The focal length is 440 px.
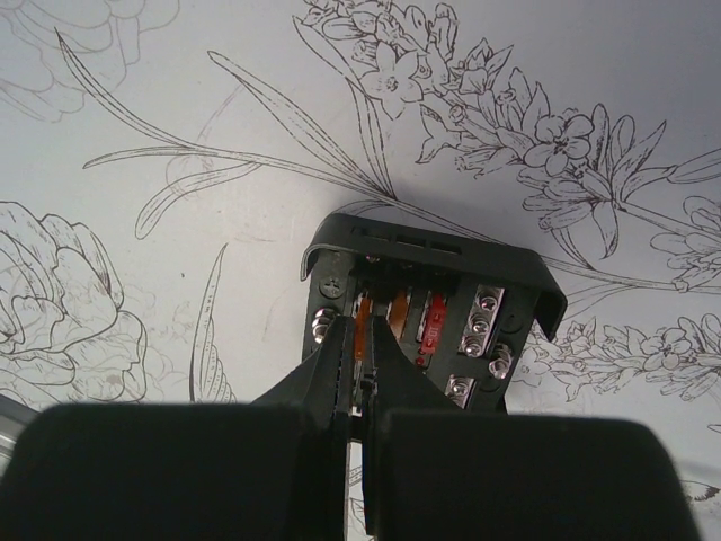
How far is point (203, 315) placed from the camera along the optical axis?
0.202 m

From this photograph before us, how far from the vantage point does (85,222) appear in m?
0.188

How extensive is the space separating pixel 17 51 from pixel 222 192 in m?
0.087

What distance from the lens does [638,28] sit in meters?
0.135

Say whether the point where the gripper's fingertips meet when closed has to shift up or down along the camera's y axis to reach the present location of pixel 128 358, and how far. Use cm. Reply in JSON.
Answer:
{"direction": "down", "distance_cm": 2.5}

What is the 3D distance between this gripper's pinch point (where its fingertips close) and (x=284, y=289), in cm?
5.3

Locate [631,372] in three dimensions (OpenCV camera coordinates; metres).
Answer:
(0.116, 0.043, 0.190)

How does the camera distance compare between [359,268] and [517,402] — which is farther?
[517,402]

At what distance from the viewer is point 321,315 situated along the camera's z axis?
0.547ft

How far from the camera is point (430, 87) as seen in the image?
15.0 cm

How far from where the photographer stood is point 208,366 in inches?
8.51

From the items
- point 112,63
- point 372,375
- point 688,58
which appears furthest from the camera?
point 112,63

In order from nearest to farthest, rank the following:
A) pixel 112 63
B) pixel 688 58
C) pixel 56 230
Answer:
pixel 688 58, pixel 112 63, pixel 56 230

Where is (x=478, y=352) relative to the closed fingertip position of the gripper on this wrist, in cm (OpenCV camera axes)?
(4.8, 1.1, 1.5)

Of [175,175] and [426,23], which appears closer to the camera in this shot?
[426,23]

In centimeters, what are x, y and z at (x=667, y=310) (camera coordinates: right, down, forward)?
(12.2, 1.5, 17.6)

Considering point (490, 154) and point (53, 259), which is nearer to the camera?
point (490, 154)

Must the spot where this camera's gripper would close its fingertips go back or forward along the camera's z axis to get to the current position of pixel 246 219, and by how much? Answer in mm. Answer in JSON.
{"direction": "forward", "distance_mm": 30}

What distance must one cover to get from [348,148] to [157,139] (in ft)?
0.243

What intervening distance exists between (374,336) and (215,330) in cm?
11.3

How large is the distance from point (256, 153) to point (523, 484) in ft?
0.515

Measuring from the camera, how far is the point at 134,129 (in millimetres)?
168

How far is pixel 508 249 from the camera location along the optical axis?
0.167 meters

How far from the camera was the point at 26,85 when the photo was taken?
0.541ft

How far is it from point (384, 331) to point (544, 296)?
0.068 metres

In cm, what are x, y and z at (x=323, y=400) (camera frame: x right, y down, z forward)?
(-0.7, 2.2, 7.8)

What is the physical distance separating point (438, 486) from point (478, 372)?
0.146m
